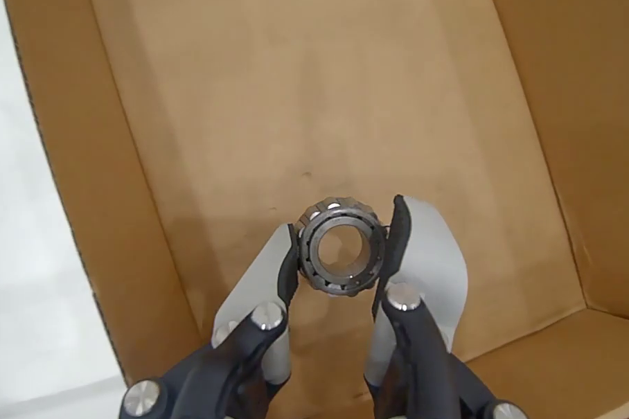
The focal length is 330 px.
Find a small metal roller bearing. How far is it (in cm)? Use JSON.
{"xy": [327, 215], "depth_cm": 11.7}
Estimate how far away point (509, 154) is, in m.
0.17
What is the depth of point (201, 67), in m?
0.16
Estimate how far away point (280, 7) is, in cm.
16.2
